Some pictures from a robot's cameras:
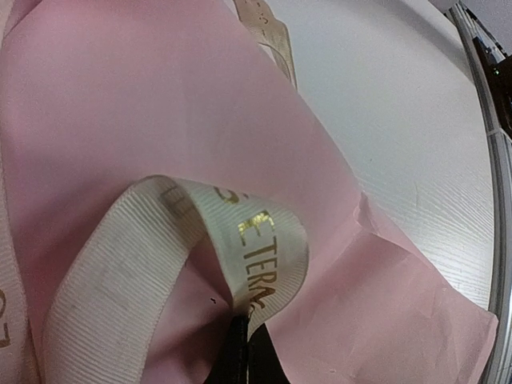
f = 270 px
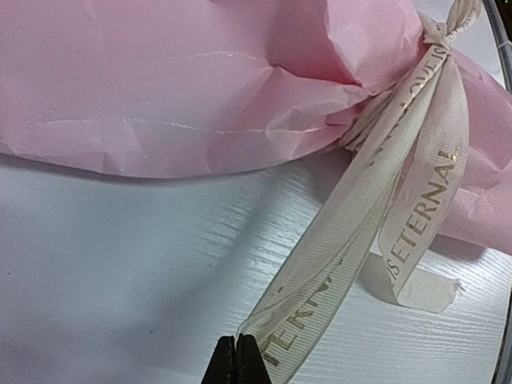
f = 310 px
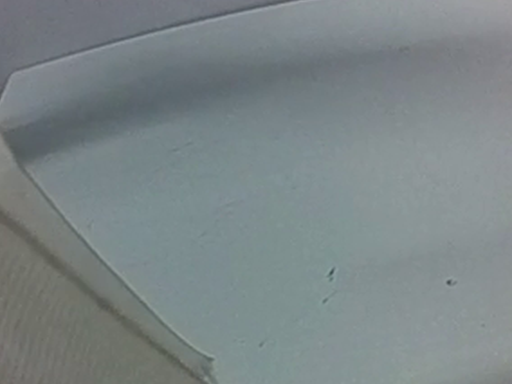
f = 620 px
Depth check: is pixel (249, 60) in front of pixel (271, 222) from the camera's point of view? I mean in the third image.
No.

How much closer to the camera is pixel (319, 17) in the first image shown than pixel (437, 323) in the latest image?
10.1 cm.

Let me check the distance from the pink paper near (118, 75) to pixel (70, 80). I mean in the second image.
Approximately 2.4 cm.

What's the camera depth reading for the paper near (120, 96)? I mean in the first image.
Approximately 11.6 cm.

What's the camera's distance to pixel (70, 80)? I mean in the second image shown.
Approximately 11.8 cm.

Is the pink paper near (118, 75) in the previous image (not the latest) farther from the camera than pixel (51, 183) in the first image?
Yes.

